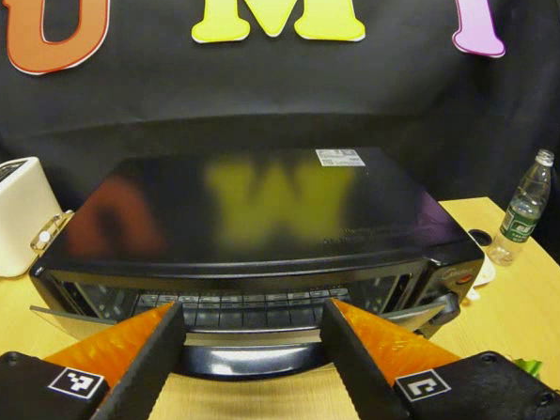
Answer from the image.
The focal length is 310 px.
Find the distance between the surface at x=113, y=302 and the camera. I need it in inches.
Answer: Approximately 9.3 inches
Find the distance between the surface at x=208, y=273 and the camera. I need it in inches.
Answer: Approximately 6.2 inches
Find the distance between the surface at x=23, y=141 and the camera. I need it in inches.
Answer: Approximately 18.5 inches
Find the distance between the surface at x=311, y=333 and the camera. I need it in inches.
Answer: Approximately 6.0 inches
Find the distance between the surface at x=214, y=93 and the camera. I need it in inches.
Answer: Approximately 19.5 inches
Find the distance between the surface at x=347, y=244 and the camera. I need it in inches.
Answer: Approximately 7.2 inches
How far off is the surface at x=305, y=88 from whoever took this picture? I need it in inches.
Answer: Approximately 20.0 inches
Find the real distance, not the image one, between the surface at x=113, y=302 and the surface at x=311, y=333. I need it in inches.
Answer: Approximately 7.5 inches
